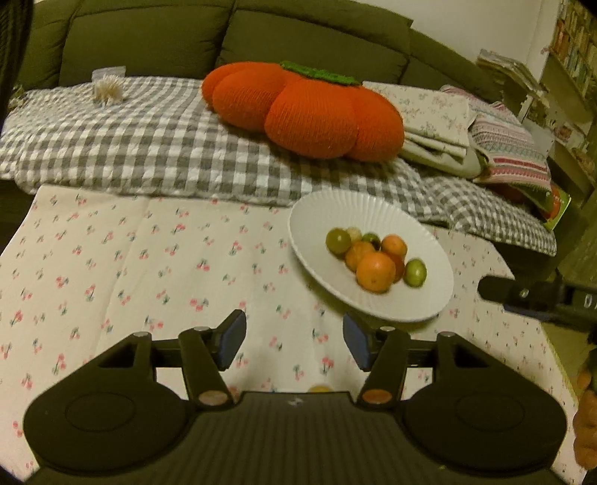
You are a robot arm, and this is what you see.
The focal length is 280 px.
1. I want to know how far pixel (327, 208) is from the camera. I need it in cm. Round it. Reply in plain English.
Around 36 cm.
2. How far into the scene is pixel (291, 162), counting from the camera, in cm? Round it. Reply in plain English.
Estimated at 39 cm.
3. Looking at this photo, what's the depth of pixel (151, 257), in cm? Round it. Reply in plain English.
Roughly 27 cm.
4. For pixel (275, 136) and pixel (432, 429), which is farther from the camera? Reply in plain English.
That would be pixel (275, 136).
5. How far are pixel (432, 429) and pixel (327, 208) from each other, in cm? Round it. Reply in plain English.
Just about 33 cm.
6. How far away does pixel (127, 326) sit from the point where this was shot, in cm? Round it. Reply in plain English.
It's roughly 20 cm from the lens.
